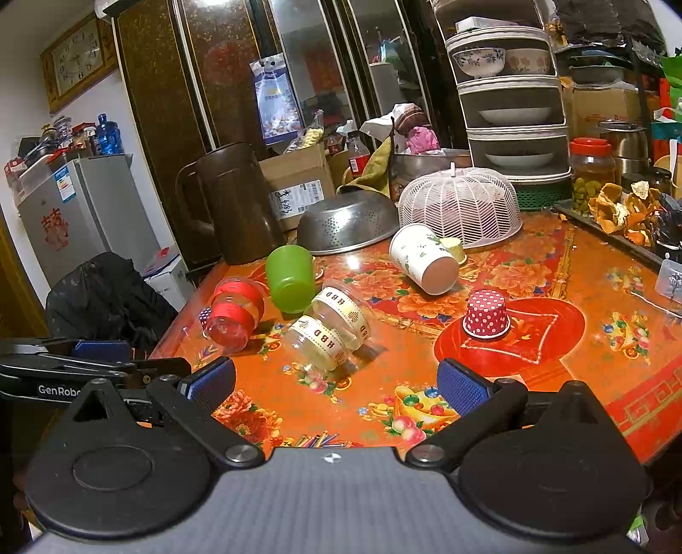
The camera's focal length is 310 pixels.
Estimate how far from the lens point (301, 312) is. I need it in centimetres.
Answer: 42 centimetres
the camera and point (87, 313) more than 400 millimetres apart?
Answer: Yes
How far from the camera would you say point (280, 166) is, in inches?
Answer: 29 inches
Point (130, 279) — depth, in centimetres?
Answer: 101 centimetres
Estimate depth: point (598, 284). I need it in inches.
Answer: 11 inches
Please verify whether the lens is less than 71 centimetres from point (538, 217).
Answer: Yes
